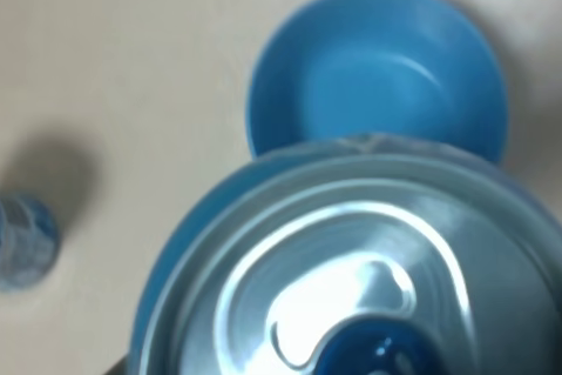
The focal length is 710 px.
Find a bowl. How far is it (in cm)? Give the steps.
Position in the image: (377, 67)
Edge pixels: (255, 68), (501, 75)
Size in pixels = sqrt((501 - 255)^2 + (75 - 68)^2) = 246 px
True size: about 11.4 cm
Distance from the camera = focal length * true size / size in pixels = 710 * 11.4 / 246 = 32.9 cm
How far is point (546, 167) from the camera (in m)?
0.359
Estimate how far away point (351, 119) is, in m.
0.354
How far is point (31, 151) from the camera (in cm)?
36.8
